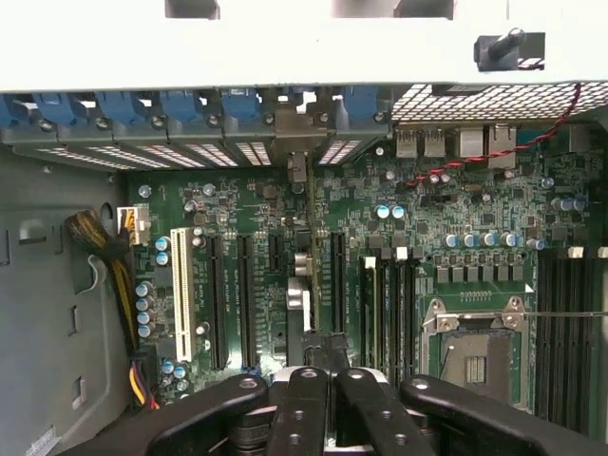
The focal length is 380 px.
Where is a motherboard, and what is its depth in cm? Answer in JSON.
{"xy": [444, 275], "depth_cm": 25.0}
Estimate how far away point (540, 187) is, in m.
0.254
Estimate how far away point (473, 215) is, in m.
0.253
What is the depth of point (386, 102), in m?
0.139
